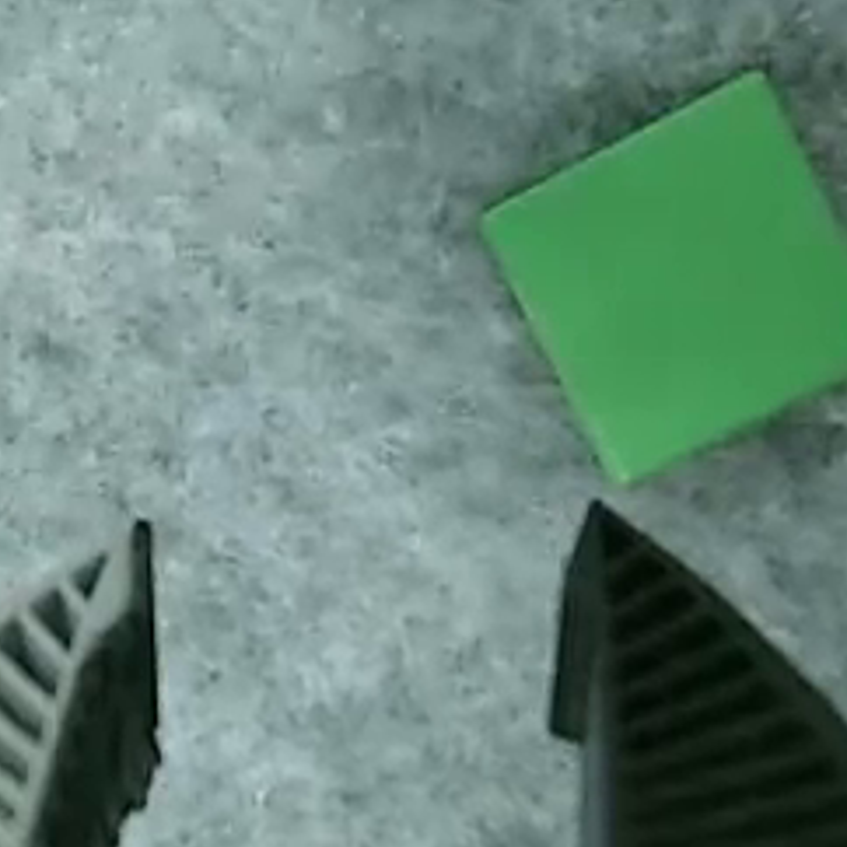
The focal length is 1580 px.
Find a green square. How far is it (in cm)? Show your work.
Location: (691, 285)
Edge pixels: (546, 352), (831, 209)
Size in the image = √((831 - 546)² + (352 - 209)²) = 319 px
Actual size ≈ 3.6 cm
Distance from the camera = focal length × actual size / size in the image = 1580 × 3.6 / 319 = 17.8 cm
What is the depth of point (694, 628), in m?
0.114
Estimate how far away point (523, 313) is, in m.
0.189
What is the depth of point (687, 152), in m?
0.178
